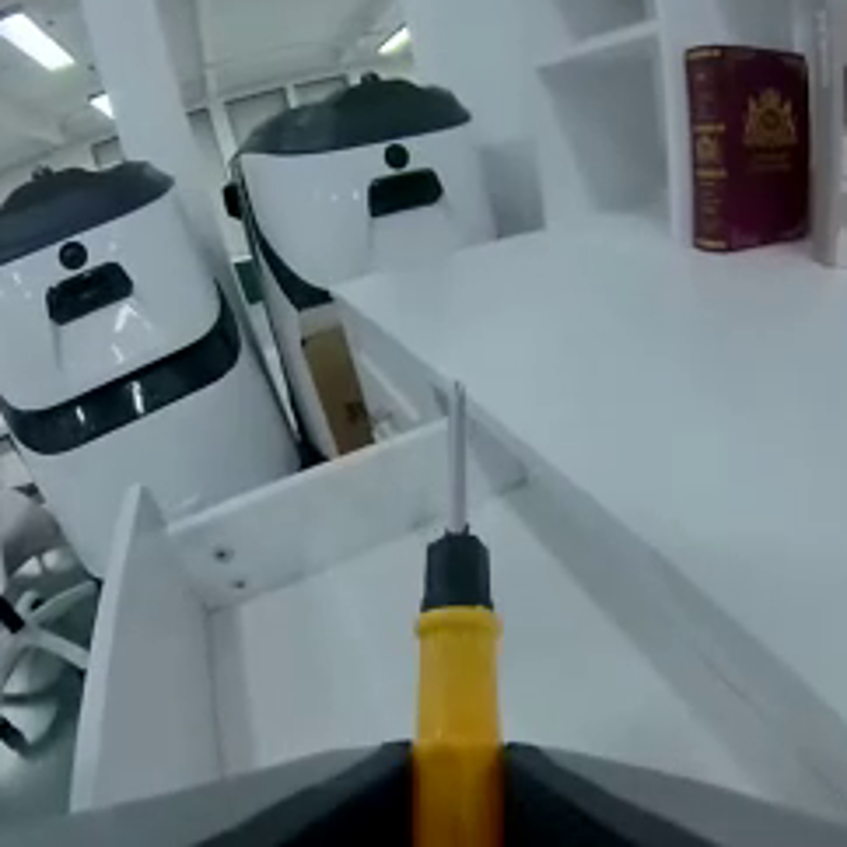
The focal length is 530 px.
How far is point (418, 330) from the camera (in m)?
0.466
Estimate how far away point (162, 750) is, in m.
0.223
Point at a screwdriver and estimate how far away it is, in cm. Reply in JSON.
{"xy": [456, 743], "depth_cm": 10.4}
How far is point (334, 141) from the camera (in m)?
0.970
